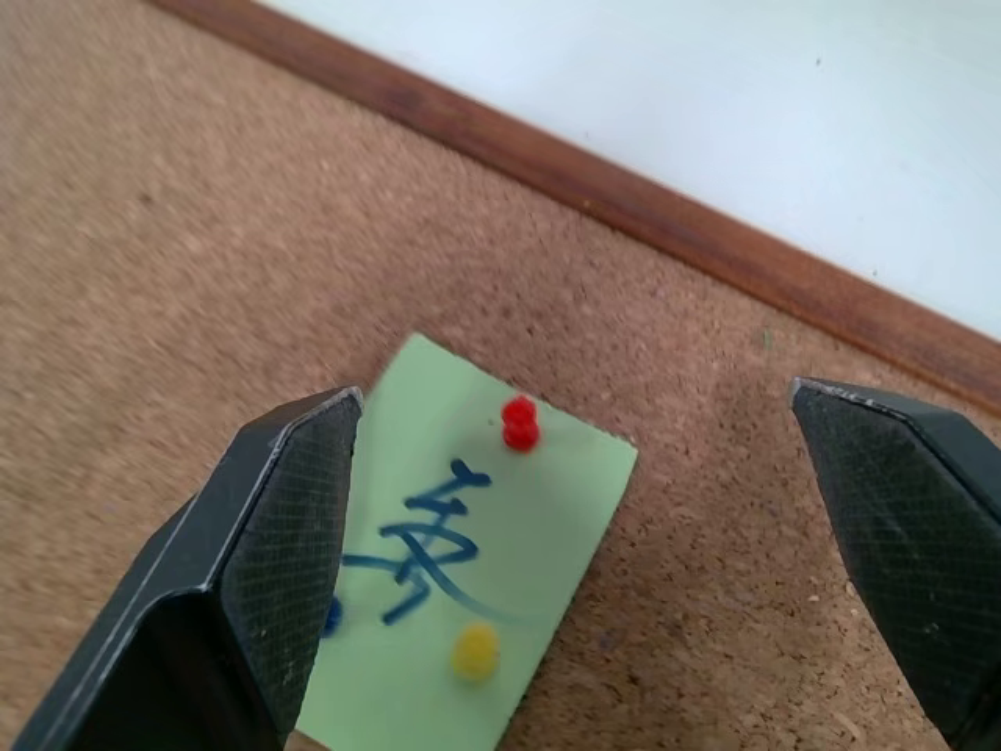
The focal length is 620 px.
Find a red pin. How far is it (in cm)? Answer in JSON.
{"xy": [520, 420], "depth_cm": 11.9}
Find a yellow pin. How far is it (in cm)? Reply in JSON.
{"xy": [474, 650], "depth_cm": 10.2}
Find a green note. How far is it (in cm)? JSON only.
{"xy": [468, 579], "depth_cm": 10.7}
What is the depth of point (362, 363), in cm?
12.8
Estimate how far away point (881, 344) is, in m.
0.133
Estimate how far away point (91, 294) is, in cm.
13.4
